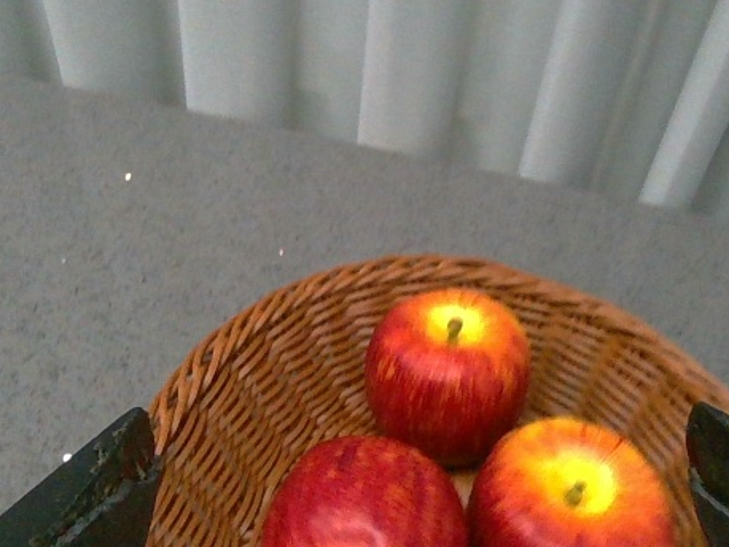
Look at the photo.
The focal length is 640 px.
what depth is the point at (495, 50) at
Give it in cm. Looks like 51.5 cm.
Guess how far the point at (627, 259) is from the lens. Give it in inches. The camera is 18.0 in from the point at (627, 259).
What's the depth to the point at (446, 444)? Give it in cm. It's about 25.8 cm away.
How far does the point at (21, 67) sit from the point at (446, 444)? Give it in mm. Best guess: 636 mm.
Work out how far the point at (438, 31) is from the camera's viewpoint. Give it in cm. About 49.7 cm from the camera.
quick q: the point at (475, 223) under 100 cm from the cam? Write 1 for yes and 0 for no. 1
